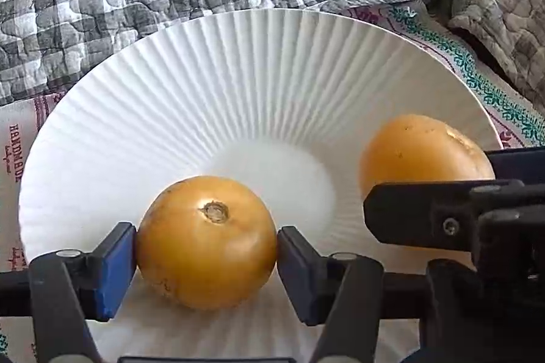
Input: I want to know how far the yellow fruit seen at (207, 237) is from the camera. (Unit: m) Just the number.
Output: 0.140
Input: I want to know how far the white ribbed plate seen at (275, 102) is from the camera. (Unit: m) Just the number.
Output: 0.243
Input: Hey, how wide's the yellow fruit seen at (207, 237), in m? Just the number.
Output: 0.046
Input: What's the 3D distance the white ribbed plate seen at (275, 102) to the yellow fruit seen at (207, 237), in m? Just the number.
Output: 0.120
